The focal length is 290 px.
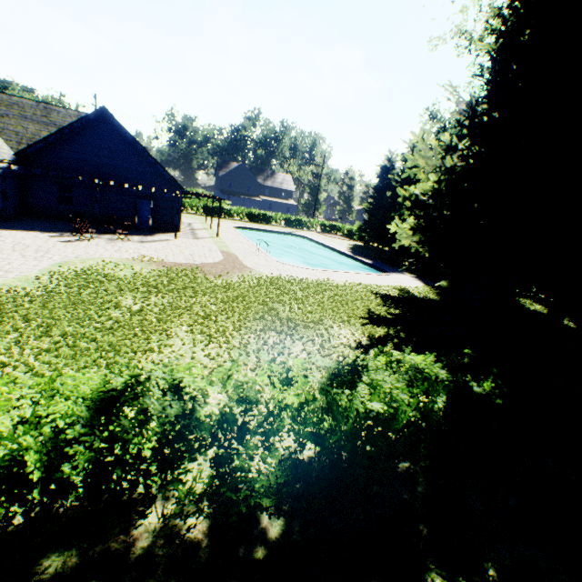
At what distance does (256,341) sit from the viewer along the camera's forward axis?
832 centimetres

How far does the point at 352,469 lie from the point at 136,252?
15501 millimetres

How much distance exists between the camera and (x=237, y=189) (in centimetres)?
7662

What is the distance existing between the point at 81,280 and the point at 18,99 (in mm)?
21591

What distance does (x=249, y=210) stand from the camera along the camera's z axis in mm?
43438

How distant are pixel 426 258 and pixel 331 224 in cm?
3403

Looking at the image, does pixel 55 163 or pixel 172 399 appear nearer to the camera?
pixel 172 399

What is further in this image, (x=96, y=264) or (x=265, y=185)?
(x=265, y=185)

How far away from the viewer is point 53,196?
66.3 feet

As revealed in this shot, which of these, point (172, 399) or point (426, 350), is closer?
point (172, 399)

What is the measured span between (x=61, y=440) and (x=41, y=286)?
9.14 m

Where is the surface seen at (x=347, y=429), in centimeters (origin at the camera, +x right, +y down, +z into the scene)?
(71, 174, 364)

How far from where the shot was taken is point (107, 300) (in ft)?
30.3

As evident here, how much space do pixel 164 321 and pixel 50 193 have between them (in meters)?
18.9

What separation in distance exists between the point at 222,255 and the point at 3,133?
56.0 feet

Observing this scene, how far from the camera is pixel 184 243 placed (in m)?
20.2

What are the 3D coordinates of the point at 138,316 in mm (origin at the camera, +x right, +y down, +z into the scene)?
(-4417, 751, 8438)

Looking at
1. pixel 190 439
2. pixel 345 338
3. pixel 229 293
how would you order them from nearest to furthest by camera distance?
1. pixel 190 439
2. pixel 345 338
3. pixel 229 293

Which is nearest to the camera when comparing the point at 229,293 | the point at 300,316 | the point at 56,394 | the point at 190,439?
the point at 190,439

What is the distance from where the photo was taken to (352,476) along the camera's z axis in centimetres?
426

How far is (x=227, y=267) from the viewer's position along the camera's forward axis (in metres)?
15.9

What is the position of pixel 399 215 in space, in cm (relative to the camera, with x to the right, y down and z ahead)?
(1271, -888, 3403)

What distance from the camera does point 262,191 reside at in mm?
79062
